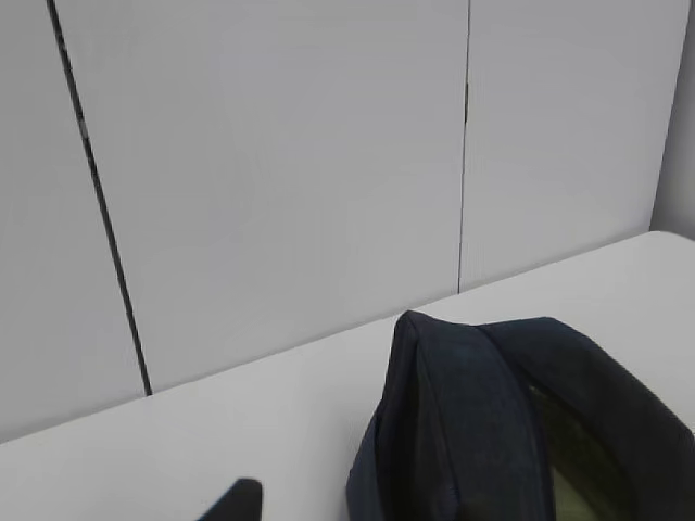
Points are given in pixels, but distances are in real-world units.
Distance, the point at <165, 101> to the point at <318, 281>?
Best guess: 25.0 cm.

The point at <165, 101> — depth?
It's 44.5 cm away.

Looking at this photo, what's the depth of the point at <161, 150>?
I'd say 46.1 cm.

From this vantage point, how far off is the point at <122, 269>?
48.9 cm from the camera.

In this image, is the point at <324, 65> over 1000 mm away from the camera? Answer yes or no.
no

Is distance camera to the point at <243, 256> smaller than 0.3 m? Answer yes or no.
no

